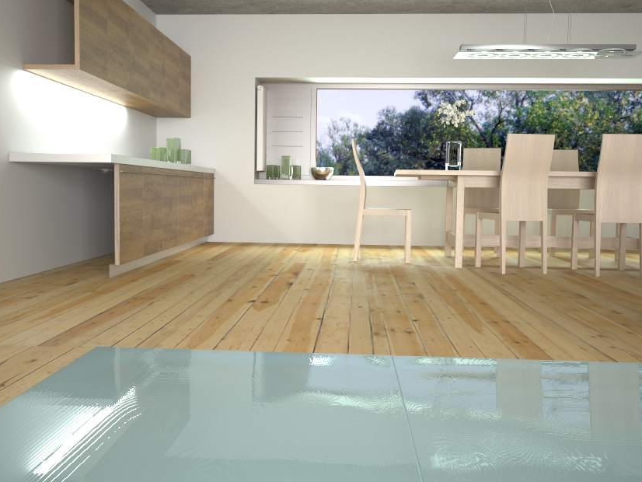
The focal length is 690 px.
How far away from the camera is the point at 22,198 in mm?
4444

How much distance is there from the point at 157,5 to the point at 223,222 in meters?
2.35

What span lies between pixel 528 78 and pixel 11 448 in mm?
6757

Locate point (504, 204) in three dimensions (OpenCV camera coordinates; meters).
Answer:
(1.34, -0.27, 5.07)

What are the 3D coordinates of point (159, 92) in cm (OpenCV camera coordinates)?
(-147, -135, 623)

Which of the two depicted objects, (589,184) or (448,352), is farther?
(589,184)

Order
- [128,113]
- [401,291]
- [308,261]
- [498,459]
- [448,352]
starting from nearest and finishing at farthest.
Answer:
[498,459]
[448,352]
[401,291]
[308,261]
[128,113]

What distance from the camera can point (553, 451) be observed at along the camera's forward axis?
163 cm

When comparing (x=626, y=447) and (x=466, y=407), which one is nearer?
(x=626, y=447)

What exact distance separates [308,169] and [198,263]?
2.74 m

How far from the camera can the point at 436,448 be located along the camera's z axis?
5.37ft

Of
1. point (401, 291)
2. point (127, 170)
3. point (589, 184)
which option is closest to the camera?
point (401, 291)

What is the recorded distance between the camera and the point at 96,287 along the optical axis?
13.4 ft

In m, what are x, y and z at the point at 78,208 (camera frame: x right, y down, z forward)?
(-1.91, -0.25, 5.37)

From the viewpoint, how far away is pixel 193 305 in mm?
3498

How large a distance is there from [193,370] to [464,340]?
1143mm

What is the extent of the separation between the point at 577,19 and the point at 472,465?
674 cm

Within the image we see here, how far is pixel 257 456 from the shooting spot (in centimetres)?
156

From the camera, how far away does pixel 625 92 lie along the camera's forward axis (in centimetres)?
766

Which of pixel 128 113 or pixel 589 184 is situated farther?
pixel 128 113

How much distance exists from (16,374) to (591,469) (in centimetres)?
170

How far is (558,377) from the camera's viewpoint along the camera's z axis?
228 cm

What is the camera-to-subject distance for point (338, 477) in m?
1.46
